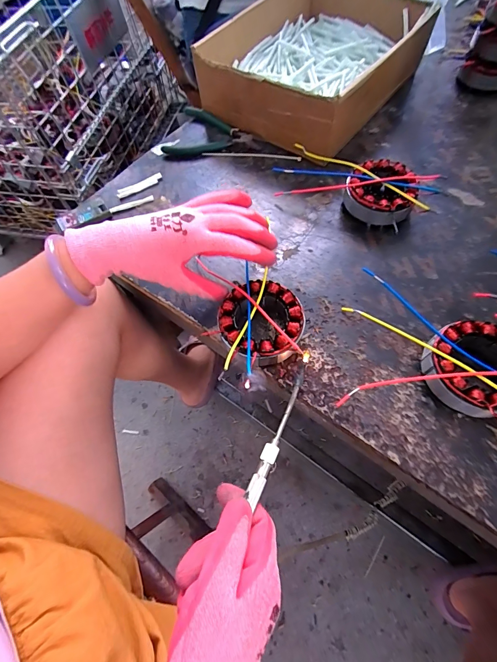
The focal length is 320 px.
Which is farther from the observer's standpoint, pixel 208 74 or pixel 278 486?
pixel 278 486

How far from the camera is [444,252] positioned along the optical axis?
39.7cm

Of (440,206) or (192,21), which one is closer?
(440,206)

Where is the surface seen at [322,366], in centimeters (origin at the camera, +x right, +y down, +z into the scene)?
(7.7, 3.7, 33.6)

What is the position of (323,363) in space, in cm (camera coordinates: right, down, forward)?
(7.9, 3.4, 33.7)

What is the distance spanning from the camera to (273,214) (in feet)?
1.427

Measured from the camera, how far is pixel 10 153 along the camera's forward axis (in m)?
1.008

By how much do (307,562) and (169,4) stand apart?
141.8 cm

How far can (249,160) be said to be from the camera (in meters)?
0.482

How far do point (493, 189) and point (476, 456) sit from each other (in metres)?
0.363

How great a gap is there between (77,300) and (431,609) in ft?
2.900

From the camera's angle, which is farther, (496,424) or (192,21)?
(192,21)

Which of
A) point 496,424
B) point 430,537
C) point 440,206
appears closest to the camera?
point 496,424

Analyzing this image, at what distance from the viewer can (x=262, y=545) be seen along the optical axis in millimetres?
222

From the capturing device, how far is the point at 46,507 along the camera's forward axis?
334 mm

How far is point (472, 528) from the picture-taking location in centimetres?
31.9

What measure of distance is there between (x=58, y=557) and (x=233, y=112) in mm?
589

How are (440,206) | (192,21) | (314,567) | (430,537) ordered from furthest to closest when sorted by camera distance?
(192,21)
(314,567)
(430,537)
(440,206)

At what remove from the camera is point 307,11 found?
0.559 m

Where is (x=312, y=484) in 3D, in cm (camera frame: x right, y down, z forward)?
(15.5, 37.1, 78.3)

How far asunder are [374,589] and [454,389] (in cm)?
64.6

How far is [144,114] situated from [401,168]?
1.066 m

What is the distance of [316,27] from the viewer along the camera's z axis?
569mm
